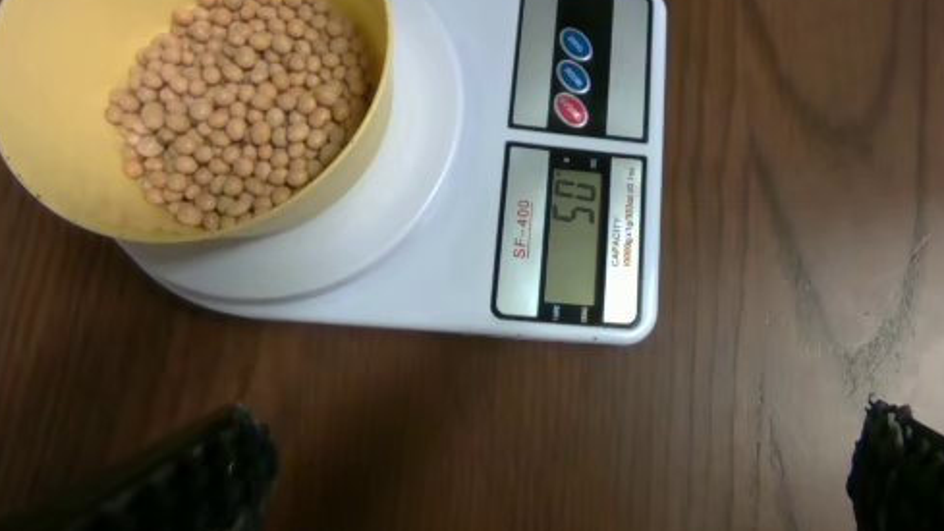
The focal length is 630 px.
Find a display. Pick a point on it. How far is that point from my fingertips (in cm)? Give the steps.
Where the fingertips would meet: pixel (561, 448), depth ≈ 9.5 cm
Display: pixel (574, 184), depth ≈ 24.4 cm
Ahead = object depth − fingertip depth = 24.4 − 9.5 = 14.9 cm
Right of the fingertips ≈ 0.4 cm
Down from the fingertips ≈ -5.0 cm
Total distance = √(ahead² + right² + down²) = √(14.9² + 0.4² + (-5.0)²) = 15.7 cm
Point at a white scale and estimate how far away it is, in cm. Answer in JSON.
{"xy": [489, 236], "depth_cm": 23.5}
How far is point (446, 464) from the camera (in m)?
0.238
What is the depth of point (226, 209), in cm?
21.1
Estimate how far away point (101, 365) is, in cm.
24.6
